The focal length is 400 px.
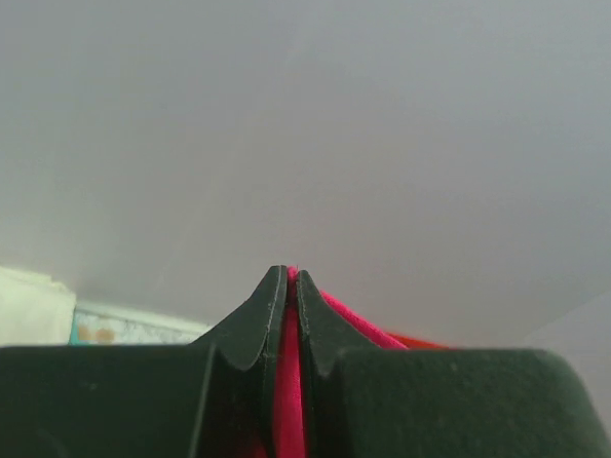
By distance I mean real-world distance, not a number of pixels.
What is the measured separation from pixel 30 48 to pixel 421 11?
15.22 inches

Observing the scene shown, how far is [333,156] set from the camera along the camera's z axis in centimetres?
52.0

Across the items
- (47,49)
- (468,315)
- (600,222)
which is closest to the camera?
(47,49)

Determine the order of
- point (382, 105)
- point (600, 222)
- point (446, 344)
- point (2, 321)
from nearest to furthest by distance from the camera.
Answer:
point (382, 105) < point (2, 321) < point (600, 222) < point (446, 344)

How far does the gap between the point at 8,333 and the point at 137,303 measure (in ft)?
0.667

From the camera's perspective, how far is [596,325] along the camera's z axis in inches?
33.10

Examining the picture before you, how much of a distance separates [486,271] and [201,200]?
0.532 meters

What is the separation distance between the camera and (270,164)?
0.517 meters

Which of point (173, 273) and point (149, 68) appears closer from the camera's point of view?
point (149, 68)

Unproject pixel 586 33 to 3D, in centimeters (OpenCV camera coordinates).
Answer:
(30.5, -21.2, 44.2)

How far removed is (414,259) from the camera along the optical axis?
69.9 centimetres

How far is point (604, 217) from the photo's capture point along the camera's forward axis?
0.676 m

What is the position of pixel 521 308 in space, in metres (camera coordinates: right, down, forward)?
(0.460, 0.170, 0.868)

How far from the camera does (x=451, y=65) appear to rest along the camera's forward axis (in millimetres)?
450

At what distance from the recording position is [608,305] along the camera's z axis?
83.3 cm

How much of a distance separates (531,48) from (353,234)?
32.8 centimetres

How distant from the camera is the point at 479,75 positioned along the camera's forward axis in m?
0.464

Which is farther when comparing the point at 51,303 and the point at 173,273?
the point at 173,273

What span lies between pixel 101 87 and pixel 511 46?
1.459 feet

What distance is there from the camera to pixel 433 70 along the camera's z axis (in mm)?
452

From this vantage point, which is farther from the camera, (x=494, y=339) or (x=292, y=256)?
(x=494, y=339)

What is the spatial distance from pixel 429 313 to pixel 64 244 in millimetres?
681

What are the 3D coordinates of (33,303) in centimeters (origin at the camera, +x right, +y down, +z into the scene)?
(-38.0, 10.4, 54.5)
